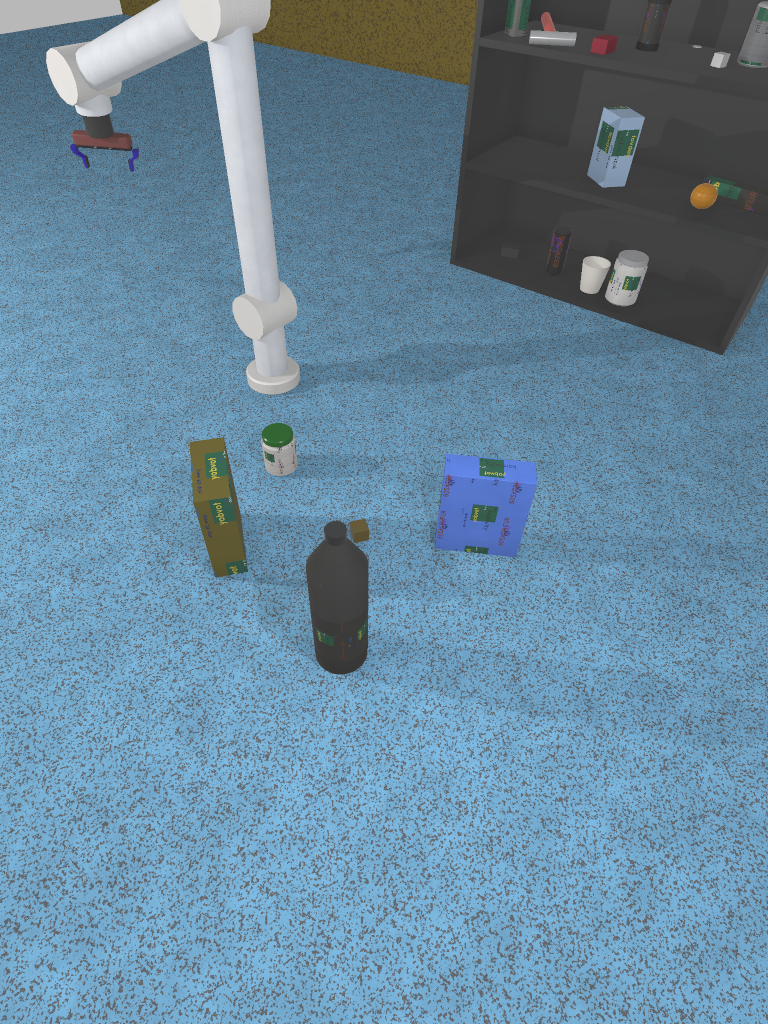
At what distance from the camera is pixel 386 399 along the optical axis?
1.50m

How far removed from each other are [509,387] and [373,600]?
0.73 metres

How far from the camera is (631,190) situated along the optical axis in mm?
1651

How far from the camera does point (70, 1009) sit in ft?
2.32

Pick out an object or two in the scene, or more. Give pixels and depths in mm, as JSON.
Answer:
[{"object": "block", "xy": [359, 530], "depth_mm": 1172}, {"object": "bottle", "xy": [338, 601], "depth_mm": 847}]

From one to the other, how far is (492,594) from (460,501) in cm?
18.3

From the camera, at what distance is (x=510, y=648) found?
41.02 inches

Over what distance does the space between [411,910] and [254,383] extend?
1136 mm

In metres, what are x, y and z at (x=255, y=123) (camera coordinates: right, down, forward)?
(-0.232, -0.701, 1.107)

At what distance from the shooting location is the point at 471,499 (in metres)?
1.07

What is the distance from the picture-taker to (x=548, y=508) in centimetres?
126.5

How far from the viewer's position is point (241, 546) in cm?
108.1

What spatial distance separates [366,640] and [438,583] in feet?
0.69

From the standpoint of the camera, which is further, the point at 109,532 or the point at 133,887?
the point at 109,532

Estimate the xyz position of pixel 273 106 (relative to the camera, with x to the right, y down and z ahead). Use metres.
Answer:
(-0.562, -2.064, 3.121)

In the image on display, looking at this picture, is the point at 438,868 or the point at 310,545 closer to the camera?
the point at 438,868

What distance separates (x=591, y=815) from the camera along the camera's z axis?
34.04 inches
